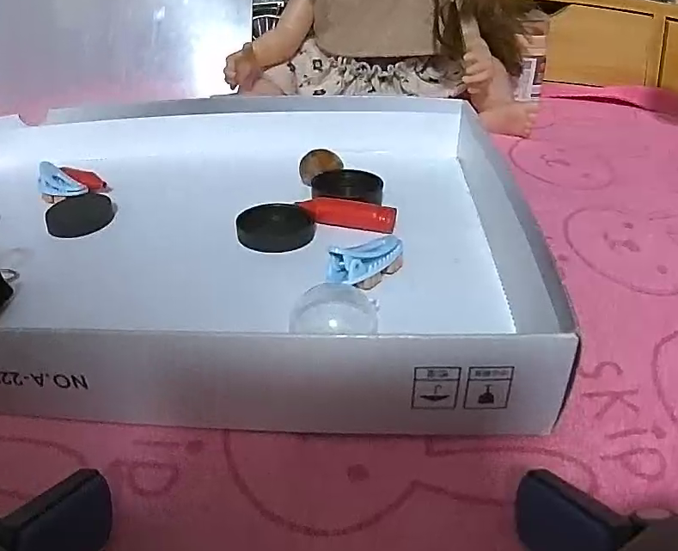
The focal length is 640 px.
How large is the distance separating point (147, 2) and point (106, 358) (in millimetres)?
365

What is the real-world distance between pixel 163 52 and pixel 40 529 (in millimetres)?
414

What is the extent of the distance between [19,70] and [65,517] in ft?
1.419

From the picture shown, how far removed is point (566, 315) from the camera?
168 mm

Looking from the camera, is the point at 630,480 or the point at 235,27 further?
the point at 235,27

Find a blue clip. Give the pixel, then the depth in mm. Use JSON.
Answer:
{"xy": [366, 262], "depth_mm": 245}

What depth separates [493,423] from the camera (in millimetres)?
172

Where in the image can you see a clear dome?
(333, 309)

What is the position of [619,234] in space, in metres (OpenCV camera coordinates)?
(0.135, -0.022, 0.288)

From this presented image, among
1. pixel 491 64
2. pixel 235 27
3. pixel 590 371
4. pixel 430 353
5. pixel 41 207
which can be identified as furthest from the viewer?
pixel 235 27

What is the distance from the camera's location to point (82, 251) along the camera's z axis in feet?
0.883

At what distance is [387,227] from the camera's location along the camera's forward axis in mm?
277

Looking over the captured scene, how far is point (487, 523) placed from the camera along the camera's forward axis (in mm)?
152

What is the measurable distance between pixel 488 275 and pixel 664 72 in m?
0.376

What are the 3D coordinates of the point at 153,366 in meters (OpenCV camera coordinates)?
(-0.050, 0.024, 0.166)

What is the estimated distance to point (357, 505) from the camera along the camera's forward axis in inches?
6.18

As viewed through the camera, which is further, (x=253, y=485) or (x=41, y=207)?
(x=41, y=207)

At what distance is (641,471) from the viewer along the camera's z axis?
6.45 inches

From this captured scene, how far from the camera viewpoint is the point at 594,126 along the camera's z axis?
435mm
